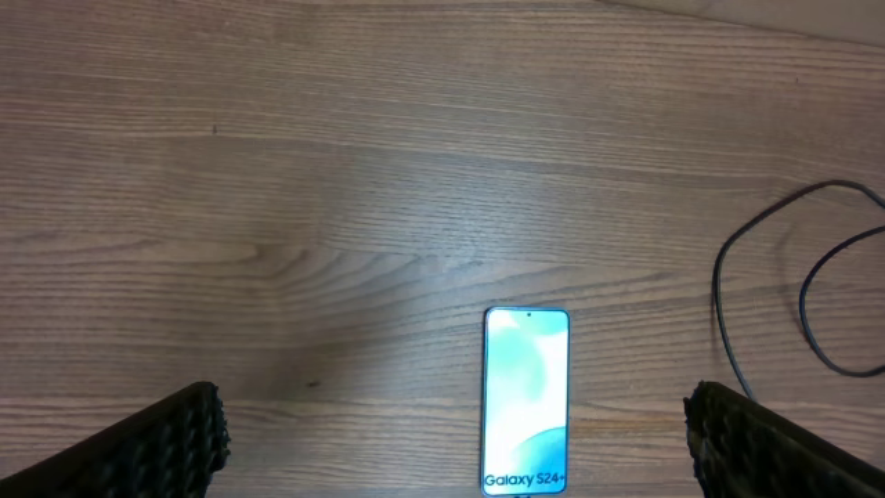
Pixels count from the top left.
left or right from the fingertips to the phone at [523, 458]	right
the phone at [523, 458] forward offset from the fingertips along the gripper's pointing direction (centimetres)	19.1
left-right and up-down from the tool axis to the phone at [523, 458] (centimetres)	right by 6.7, then down by 25.1
